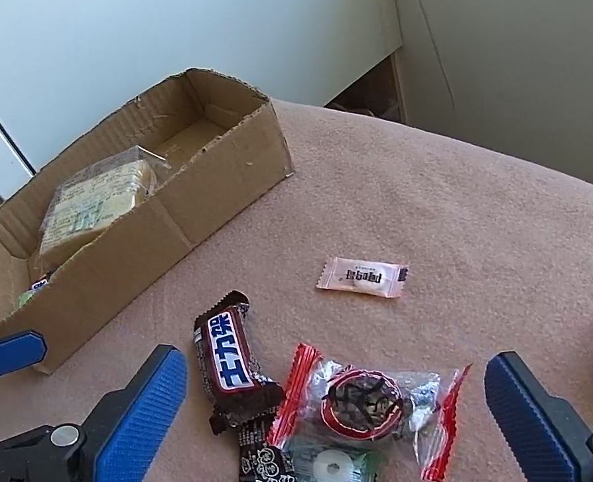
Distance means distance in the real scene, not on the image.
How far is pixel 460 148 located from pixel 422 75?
48.4 cm

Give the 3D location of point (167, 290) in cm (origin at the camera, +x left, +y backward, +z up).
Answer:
(8.8, -26.8, -3.3)

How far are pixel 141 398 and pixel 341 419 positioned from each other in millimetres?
91

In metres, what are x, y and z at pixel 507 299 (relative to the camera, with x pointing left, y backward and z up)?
(-0.109, -0.190, -0.030)

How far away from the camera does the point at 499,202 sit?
0.757 ft

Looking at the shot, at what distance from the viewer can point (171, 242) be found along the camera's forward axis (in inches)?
10.50

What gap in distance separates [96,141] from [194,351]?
0.794 ft

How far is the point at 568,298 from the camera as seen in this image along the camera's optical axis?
0.177m

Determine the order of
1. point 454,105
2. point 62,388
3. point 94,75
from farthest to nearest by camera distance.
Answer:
point 454,105, point 94,75, point 62,388

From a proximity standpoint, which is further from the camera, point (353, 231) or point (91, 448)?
point (353, 231)

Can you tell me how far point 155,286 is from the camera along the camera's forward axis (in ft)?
0.897

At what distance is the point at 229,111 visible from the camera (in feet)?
1.158

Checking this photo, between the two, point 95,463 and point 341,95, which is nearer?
point 95,463

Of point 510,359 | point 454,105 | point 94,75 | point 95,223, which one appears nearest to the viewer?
point 510,359

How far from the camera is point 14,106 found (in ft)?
0.998

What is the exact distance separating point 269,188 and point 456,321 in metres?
0.168

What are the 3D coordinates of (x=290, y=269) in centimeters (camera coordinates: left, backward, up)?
(0.3, -24.8, -1.7)

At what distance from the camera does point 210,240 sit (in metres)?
0.288

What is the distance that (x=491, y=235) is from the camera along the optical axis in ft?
0.712

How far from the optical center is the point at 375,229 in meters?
0.248

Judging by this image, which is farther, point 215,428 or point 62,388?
point 62,388

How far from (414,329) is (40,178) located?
0.350 meters

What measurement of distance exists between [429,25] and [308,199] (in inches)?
19.50
